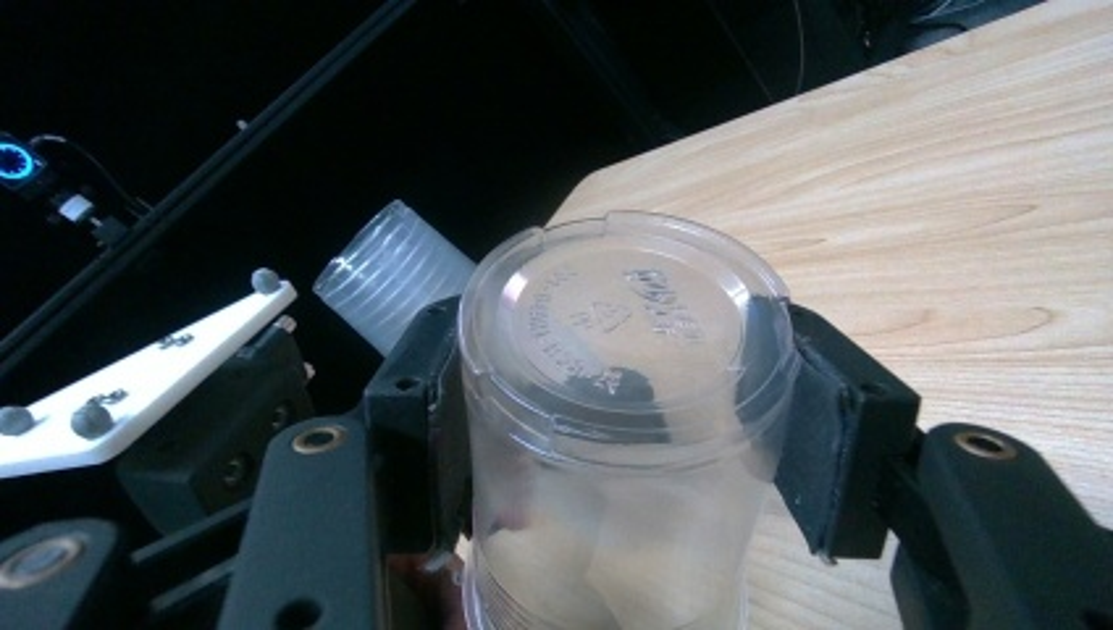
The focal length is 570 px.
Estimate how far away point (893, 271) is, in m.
0.278
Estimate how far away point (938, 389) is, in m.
0.221
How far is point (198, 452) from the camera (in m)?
0.145
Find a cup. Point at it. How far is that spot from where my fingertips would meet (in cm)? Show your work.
Where the fingertips would meet: pixel (600, 358), depth ≈ 11.2 cm
Cup: pixel (628, 353), depth ≈ 9.0 cm
Ahead = object depth - fingertip depth = 9.0 - 11.2 = -2.2 cm
Right of the fingertips ≈ 0.3 cm
Down from the fingertips ≈ -0.2 cm
Distance = √(ahead² + right² + down²) = √((-2.2)² + 0.3² + (-0.2)²) = 2.2 cm
